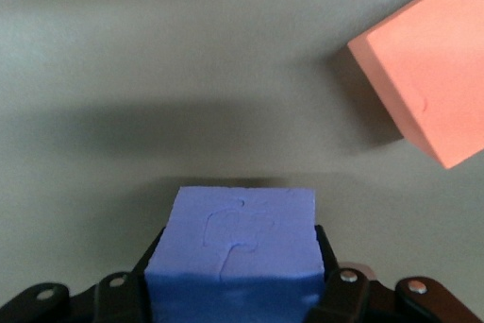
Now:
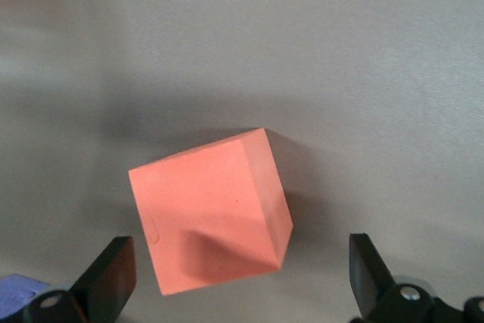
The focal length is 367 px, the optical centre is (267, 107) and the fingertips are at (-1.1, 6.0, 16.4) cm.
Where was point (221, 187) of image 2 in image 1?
out of view
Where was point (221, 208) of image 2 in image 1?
out of view
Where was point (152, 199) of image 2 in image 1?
[407, 59]
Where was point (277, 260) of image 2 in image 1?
out of view
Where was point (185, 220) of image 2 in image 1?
[455, 69]
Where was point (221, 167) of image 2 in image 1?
out of view
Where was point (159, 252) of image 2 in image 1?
[431, 119]
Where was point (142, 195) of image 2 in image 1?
[393, 58]
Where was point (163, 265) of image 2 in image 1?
[440, 134]
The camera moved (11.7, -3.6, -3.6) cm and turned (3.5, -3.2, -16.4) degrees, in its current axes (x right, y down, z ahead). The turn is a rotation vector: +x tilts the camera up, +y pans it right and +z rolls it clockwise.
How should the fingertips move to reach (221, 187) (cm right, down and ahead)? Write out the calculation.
In image 1: out of view, so can't triangulate
Depth: about 16.5 cm
Right of the camera = (x - centre x) * depth / focal length = (221 - 267) * 16.5 / 367 = -2.1 cm
Down from the camera = (y - centre y) * depth / focal length = (187 - 107) * 16.5 / 367 = 3.6 cm
From the fingertips = (right, down, depth) - fingertips = (-2.1, 3.6, 16.5) - (-1.1, 6.0, 16.4) = (-1.0, -2.4, 0.1) cm
Between the fingers? no
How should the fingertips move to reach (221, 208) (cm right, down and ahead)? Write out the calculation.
In image 1: out of view, so can't triangulate
Depth: about 16.5 cm
Right of the camera = (x - centre x) * depth / focal length = (221 - 267) * 16.5 / 367 = -2.1 cm
Down from the camera = (y - centre y) * depth / focal length = (208 - 107) * 16.5 / 367 = 4.5 cm
From the fingertips = (right, down, depth) - fingertips = (-2.1, 4.5, 16.5) - (-1.1, 6.0, 16.4) = (-1.0, -1.5, 0.1) cm
Between the fingers? maybe
